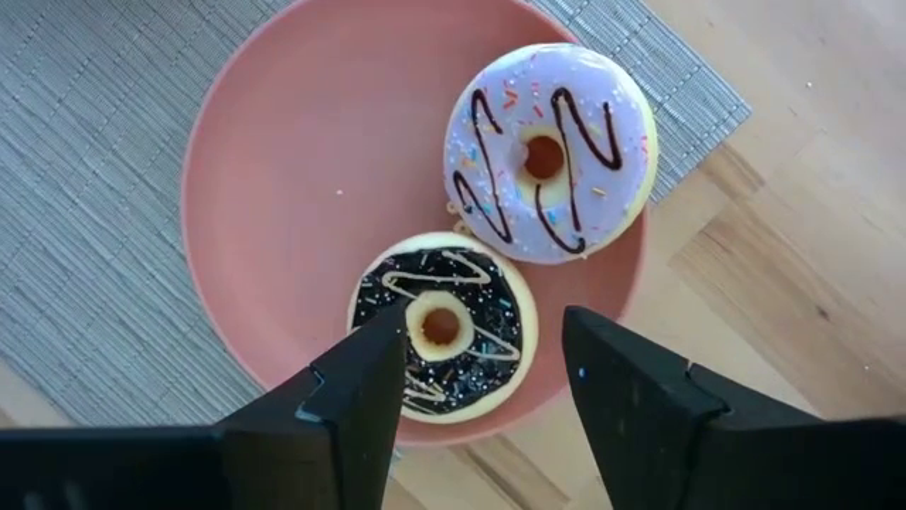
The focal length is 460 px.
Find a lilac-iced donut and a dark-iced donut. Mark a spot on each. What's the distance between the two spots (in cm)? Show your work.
Lilac-iced donut: at (549, 149), depth ≈ 16.5 cm
Dark-iced donut: at (443, 340), depth ≈ 17.9 cm
Difference across the image ≈ 8.1 cm
Depth difference = 17.9 − 16.5 = 1.4 cm
Straight-line distance = √(difference across the image² + depth difference²) = √(8.1² + 1.4²) = 8.2 cm
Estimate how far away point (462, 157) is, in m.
0.171
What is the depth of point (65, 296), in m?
0.243
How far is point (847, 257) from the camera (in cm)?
20.7
